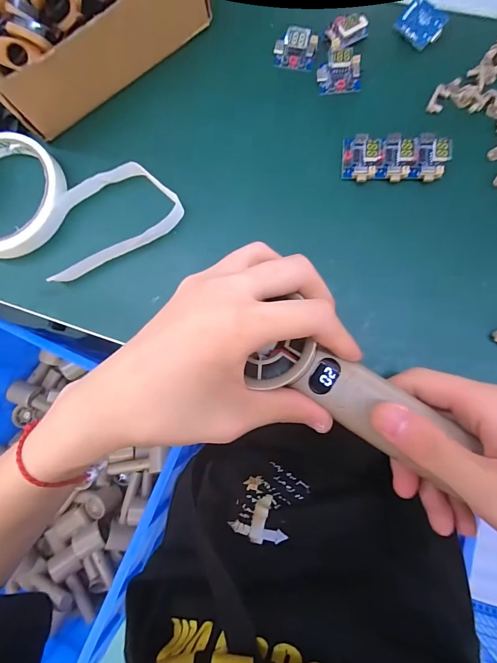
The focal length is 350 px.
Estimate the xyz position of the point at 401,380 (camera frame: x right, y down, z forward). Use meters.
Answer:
(0.087, 0.028, 0.200)

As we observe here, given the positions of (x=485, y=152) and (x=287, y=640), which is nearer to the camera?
(x=485, y=152)

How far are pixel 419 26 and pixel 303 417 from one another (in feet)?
0.910

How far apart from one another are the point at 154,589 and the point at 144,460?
0.483 meters

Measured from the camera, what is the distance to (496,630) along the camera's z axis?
740 mm

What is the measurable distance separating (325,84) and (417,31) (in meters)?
0.070

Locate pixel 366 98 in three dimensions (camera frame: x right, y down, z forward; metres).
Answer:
(0.085, -0.167, 0.251)

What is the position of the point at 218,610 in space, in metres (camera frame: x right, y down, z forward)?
(-0.026, 0.242, 0.303)

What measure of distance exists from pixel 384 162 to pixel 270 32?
13.6 cm

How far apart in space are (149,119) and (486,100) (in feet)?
0.778

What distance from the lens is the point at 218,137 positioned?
0.859ft

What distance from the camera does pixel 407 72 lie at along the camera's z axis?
9.81 inches

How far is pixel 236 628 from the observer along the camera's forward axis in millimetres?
290

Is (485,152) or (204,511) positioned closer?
(485,152)

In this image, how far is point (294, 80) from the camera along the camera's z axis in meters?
0.259

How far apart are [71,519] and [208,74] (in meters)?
0.881

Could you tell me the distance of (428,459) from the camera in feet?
0.534

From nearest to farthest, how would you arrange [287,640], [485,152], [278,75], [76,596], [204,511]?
[485,152], [278,75], [287,640], [204,511], [76,596]

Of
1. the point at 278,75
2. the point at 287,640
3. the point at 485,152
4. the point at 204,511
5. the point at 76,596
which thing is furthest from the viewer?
the point at 76,596

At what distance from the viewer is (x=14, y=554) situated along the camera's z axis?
0.750ft

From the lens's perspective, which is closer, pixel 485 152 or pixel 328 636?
pixel 485 152

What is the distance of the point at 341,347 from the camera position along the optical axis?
17.8 cm

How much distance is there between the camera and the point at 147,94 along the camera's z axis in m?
0.268
